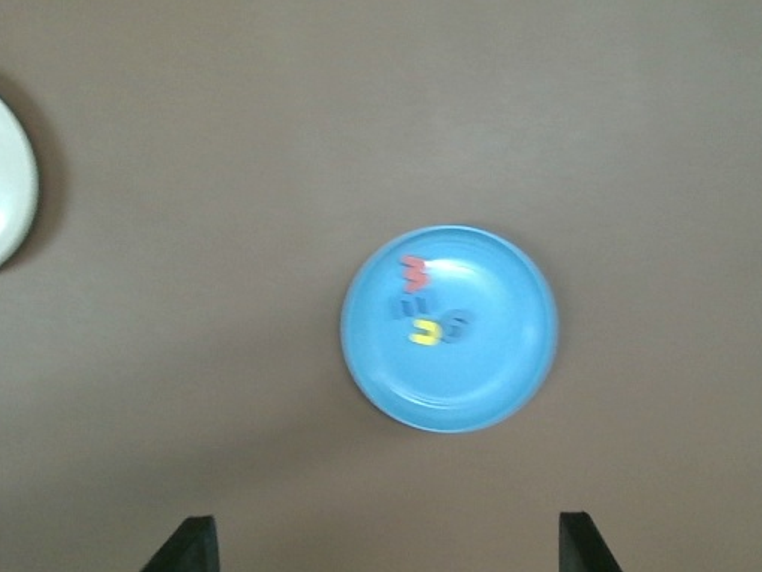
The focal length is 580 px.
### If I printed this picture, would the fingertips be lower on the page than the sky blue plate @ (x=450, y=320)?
Yes.

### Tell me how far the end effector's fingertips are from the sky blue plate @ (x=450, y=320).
About 400 millimetres.

